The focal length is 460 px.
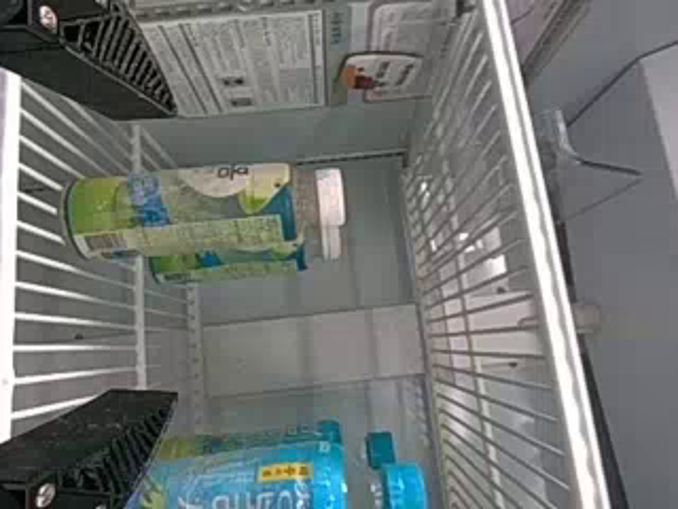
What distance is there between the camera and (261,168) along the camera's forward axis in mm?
307

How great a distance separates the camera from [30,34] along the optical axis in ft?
0.374

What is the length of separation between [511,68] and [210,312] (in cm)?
44.5

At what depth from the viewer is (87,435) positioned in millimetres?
138

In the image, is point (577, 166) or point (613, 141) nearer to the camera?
point (577, 166)

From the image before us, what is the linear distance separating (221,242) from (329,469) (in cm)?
15.8

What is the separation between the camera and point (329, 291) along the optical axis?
1.922 ft

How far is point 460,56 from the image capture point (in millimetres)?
334

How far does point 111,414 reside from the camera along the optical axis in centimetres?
15.8

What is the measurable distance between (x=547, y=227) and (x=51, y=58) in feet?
0.728

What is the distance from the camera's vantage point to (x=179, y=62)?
365 mm

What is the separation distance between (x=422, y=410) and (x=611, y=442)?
0.751 ft

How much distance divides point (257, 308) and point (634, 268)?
0.421 meters

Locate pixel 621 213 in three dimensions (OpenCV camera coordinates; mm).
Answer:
(292, -43, 467)

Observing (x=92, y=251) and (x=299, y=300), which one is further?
(x=299, y=300)

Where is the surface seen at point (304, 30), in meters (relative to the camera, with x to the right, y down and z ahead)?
(-0.026, -0.167, 0.343)

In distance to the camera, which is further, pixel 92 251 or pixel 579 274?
pixel 579 274

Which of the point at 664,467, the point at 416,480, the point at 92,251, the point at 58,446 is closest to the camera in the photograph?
the point at 58,446

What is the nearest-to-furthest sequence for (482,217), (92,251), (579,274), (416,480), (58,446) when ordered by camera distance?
(58,446) → (416,480) → (92,251) → (482,217) → (579,274)

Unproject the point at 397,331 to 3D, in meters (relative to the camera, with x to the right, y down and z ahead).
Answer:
(0.071, 0.094, 0.559)

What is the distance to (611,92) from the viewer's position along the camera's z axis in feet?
1.522

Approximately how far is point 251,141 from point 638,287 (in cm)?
43.0

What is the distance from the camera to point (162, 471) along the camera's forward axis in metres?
0.267
